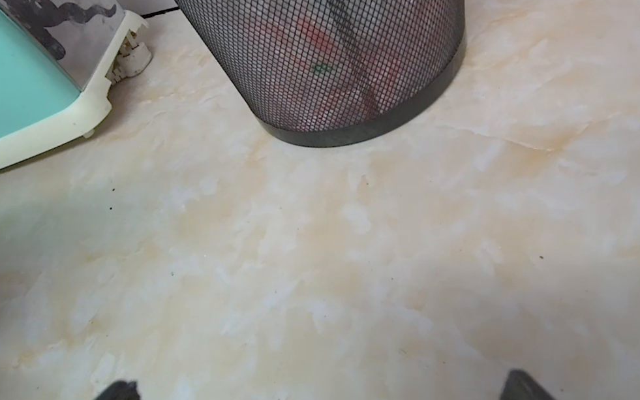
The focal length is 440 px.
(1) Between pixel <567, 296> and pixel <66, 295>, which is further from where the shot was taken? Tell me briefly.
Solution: Of pixel <66, 295> and pixel <567, 296>, the camera is farther from pixel <66, 295>.
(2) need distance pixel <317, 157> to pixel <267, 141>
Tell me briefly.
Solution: The estimated distance from pixel <267, 141> to pixel <317, 157> is 2.0 inches.
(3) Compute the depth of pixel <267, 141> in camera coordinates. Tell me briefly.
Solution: Looking through the camera, pixel <267, 141> is about 13.8 inches away.
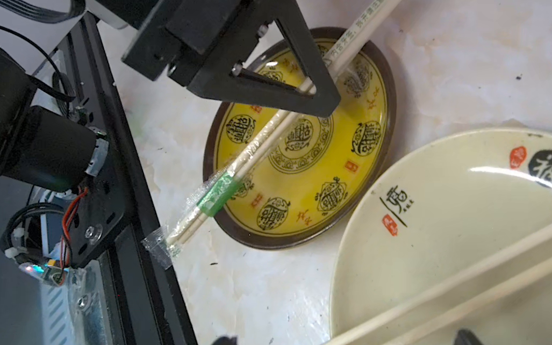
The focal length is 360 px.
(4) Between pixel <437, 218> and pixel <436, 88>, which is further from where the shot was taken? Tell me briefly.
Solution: Of pixel <436, 88> and pixel <437, 218>, the camera is farther from pixel <436, 88>.
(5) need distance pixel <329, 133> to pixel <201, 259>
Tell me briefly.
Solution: The estimated distance from pixel <201, 259> to pixel <329, 133> is 4.9 inches.
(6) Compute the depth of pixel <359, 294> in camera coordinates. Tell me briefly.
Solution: Looking through the camera, pixel <359, 294> is about 7.2 inches away.
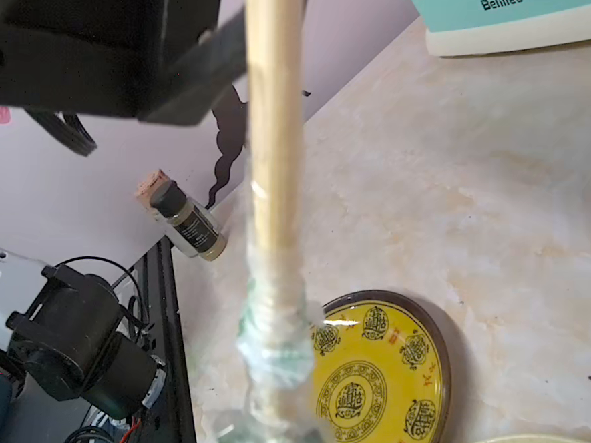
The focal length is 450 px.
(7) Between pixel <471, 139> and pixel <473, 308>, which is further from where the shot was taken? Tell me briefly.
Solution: Of pixel <473, 308> and pixel <471, 139>, the camera is farther from pixel <471, 139>.
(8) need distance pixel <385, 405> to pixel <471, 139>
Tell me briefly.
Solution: The estimated distance from pixel <471, 139> to pixel <385, 405> is 9.8 inches.
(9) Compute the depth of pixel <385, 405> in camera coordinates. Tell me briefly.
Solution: Looking through the camera, pixel <385, 405> is about 11.7 inches away.
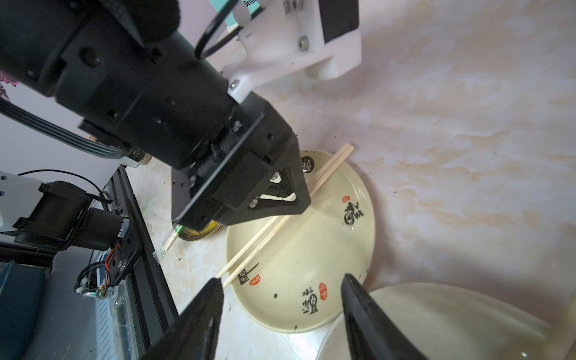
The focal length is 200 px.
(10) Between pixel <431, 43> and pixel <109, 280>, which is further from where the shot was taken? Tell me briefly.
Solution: Of pixel <109, 280> and pixel <431, 43>, the camera is farther from pixel <109, 280>.
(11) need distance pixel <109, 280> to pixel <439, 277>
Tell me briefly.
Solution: The estimated distance from pixel <439, 277> to pixel <109, 280> is 17.3 inches.
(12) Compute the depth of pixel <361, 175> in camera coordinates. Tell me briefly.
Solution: Looking through the camera, pixel <361, 175> is about 7.4 inches away.
